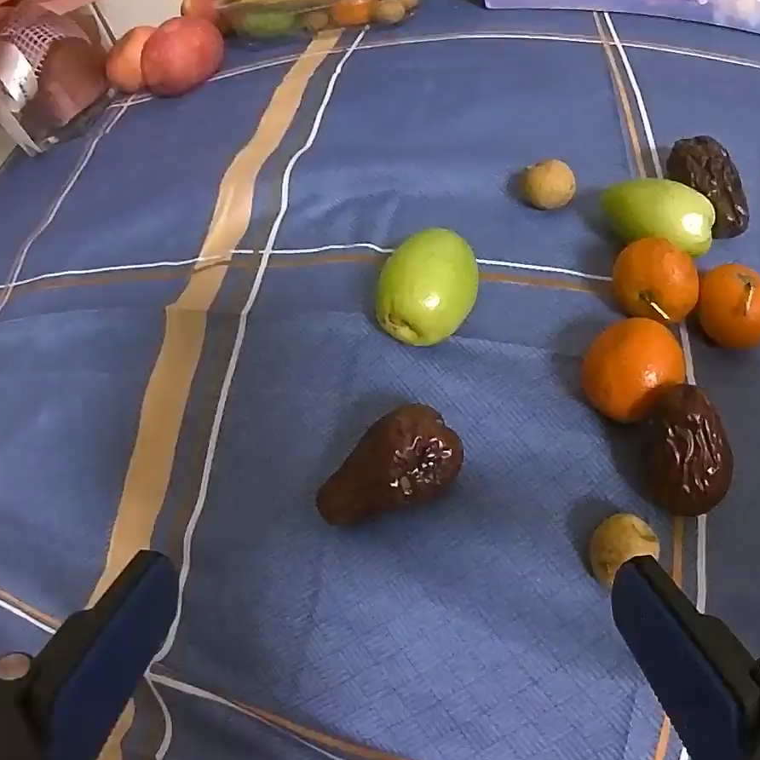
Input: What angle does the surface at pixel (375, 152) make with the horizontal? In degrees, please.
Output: 0°
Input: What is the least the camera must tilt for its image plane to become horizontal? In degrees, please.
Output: 30°
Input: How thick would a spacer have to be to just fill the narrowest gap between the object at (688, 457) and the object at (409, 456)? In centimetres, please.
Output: 6.1cm
